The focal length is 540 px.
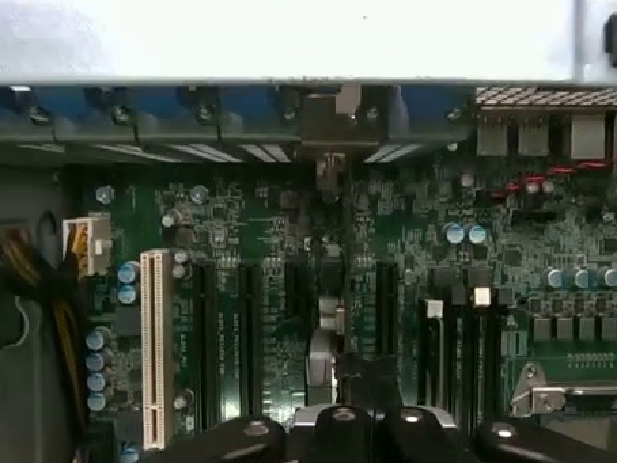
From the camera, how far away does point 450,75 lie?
8.9cm

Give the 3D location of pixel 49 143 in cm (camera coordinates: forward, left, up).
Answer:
(14.3, 6.8, 2.3)

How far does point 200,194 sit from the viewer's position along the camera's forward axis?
0.24 m

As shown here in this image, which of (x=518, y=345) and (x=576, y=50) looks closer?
(x=576, y=50)

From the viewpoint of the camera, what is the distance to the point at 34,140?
137 mm

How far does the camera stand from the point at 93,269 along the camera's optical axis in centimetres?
22.6

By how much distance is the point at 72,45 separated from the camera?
0.294 ft

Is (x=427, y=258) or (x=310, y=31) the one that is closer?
(x=310, y=31)

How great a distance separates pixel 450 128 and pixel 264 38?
61 mm

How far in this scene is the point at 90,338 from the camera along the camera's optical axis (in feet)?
0.79

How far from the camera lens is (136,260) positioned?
9.59 inches

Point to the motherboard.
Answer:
[445, 272]

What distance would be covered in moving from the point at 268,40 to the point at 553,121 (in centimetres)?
17.1

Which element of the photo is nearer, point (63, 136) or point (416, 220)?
point (63, 136)

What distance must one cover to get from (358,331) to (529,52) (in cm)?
17.2

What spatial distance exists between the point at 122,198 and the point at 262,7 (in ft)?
0.57

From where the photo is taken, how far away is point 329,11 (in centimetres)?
8.9

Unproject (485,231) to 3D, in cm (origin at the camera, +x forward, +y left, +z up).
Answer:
(24.0, -8.1, 0.0)
